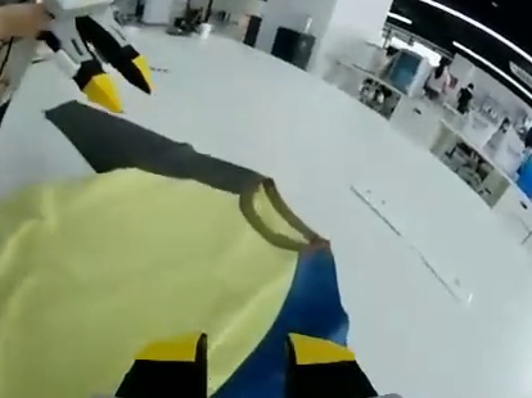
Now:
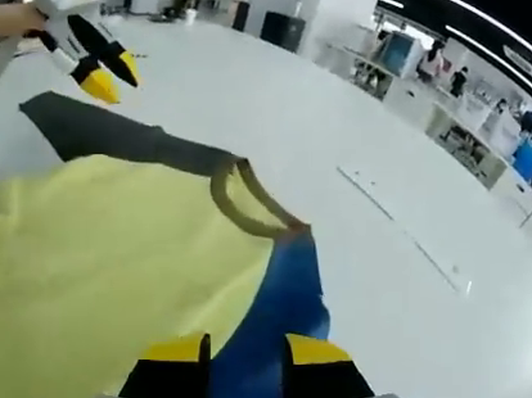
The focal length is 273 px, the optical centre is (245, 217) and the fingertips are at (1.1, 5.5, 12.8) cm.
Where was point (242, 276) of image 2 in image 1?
[270, 287]
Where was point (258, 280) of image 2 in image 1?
[285, 291]
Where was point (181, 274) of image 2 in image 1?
[215, 283]
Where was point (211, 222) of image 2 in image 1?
[242, 236]
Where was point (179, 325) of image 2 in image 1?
[214, 330]
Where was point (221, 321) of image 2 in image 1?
[251, 328]
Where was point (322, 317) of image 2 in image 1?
[341, 328]
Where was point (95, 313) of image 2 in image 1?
[135, 317]
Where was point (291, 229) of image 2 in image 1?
[311, 243]
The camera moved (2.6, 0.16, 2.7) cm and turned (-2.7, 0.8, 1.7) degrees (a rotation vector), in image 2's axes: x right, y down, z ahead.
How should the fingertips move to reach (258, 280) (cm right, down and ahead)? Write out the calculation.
Match in image 1: (285, 291)
Lens distortion: small
Corrected for the turn = (285, 291) rotated by (2.7, -0.8, -1.7) degrees = (283, 276)
Shift in x = 283 − 258 = 25 px
Pixels from centre = 283 − 245 = 38 px
Depth = (focal length × move right − pixels from centre × move ahead) / shift = (273 × 2.6 − 38 × 2.7) / 25 = (709.8 − 102.6) / 25 = 607.2 / 25 = 24.3 cm
Right of the camera = (x − centre x) × depth / focal length = (258 − 245) × 24.3 / 273 = 1.2 cm
Down from the camera = (y − centre y) × depth / focal length = (280 − 217) × 24.3 / 273 = 5.6 cm
Offset = (right, down, depth) − fingertips = (1.2, 5.6, 24.3) − (1.1, 5.5, 12.8) = (0.1, 0.1, 11.5) cm
Between the fingers? no
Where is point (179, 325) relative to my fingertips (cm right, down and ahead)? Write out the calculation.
Match in image 1: (214, 330)
Lens distortion: too large to triangulate
Depth by eye ≈ 19.7 cm
Right of the camera ≈ -5.2 cm
Down from the camera ≈ 8.5 cm
Offset = (right, down, depth) − fingertips = (-5.2, 8.5, 19.7) − (1.1, 5.5, 12.8) = (-6.3, 3.0, 6.9) cm
Between the fingers? no
